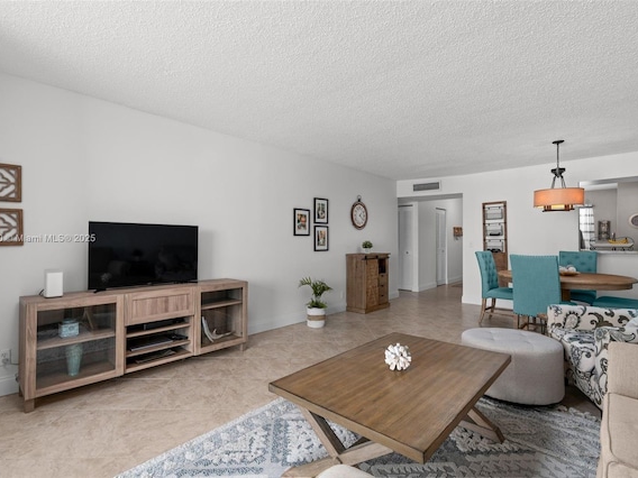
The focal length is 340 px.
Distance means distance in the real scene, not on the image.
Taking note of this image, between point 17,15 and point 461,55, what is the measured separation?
105 inches

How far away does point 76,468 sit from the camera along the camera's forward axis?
171 cm

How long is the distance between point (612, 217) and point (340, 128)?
433cm

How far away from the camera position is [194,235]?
3453 mm

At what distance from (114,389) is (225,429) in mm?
1178

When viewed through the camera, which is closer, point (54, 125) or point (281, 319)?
point (54, 125)

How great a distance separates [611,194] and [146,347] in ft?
21.0

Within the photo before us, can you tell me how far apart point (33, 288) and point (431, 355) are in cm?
306

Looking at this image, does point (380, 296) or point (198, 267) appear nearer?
point (198, 267)

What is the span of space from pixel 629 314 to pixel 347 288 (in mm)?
3575

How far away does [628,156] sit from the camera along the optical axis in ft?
15.9

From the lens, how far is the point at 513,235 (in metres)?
5.83

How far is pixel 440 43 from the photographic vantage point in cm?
212

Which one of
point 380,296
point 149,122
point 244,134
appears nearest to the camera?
point 149,122

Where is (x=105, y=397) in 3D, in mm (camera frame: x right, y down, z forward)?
(-1621, 1201, 2495)

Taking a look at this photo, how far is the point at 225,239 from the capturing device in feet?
13.0

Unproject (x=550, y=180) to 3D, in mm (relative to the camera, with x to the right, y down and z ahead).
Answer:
(3664, -934, 5406)

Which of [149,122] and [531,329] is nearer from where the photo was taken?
[149,122]

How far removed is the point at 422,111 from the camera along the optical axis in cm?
326

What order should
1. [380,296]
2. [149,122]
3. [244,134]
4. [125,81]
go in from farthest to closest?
[380,296]
[244,134]
[149,122]
[125,81]

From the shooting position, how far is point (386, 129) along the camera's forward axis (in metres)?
3.79

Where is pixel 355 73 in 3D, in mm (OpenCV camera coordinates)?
(268, -1236, 2510)

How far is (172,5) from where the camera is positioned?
1.76 m
